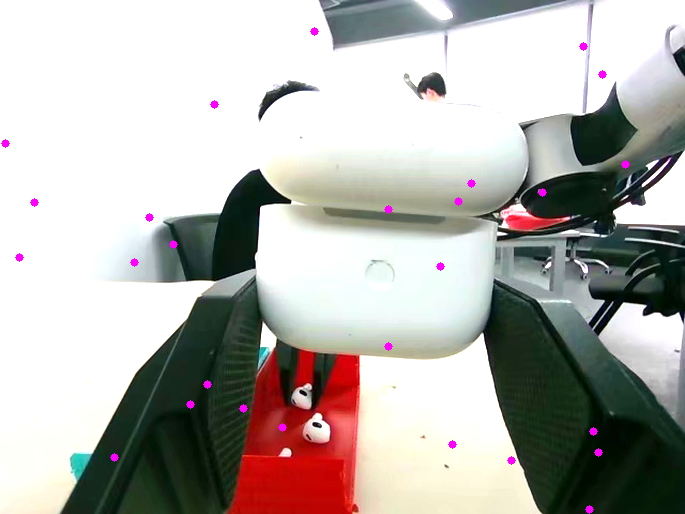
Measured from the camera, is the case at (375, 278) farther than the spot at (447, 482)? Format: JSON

{"estimate": false}

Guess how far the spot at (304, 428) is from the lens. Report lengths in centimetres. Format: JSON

{"estimate_cm": 27}

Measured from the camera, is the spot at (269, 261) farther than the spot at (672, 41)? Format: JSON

{"estimate": false}

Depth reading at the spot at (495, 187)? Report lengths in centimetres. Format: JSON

{"estimate_cm": 8}

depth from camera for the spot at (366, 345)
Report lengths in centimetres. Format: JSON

{"estimate_cm": 9}

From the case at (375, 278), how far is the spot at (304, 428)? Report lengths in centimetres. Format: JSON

{"estimate_cm": 22}

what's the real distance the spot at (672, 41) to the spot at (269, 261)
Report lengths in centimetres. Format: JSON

{"estimate_cm": 31}

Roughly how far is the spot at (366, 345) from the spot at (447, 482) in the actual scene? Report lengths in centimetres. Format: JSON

{"estimate_cm": 20}

